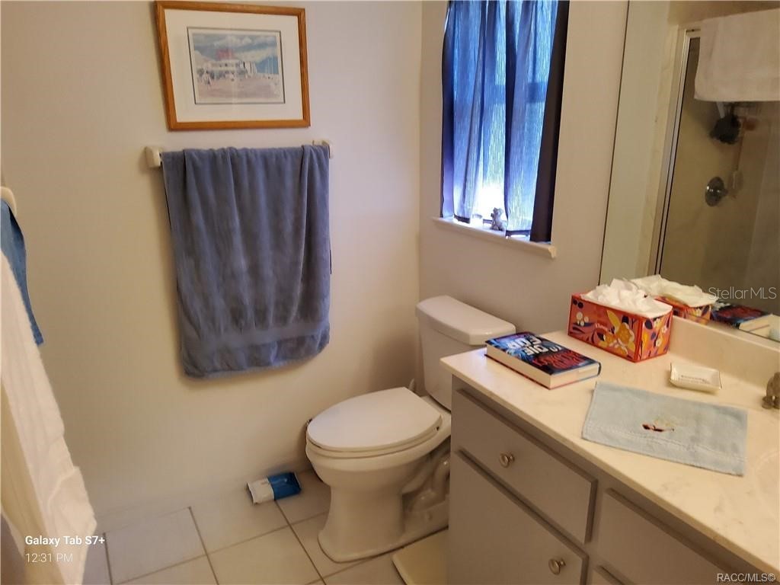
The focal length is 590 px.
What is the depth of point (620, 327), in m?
1.50
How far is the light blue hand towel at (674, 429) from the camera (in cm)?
118.1
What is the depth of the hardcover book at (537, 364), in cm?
144.9
